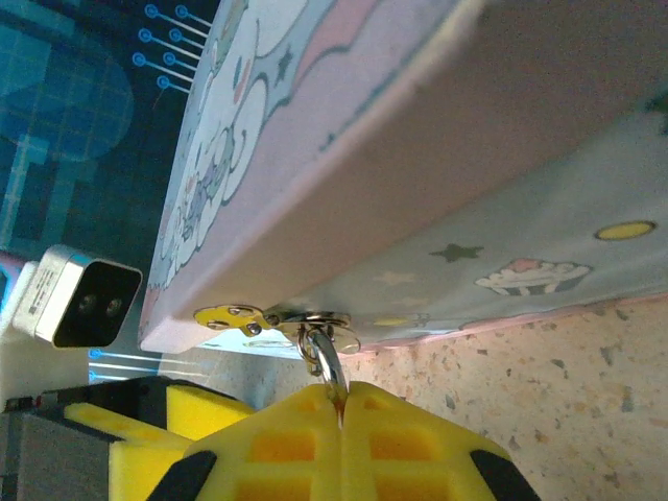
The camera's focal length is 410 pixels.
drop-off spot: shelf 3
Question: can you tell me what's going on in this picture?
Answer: a robot gripper is up close to a metal latch on a pastel box with cartoon drawings, with a small camera device off to the left.

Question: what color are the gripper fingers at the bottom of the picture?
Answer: the gripper fingers are yellow.

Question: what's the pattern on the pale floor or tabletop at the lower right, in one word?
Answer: speckled

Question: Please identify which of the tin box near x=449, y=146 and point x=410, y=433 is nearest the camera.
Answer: The tin box near x=449, y=146.

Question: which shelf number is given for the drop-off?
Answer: shelf 3

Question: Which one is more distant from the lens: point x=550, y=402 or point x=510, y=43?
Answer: Point x=550, y=402.

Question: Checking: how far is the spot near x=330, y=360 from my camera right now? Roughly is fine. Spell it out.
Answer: Nine centimetres.

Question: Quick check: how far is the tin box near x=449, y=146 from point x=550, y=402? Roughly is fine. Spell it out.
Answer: Eight centimetres.

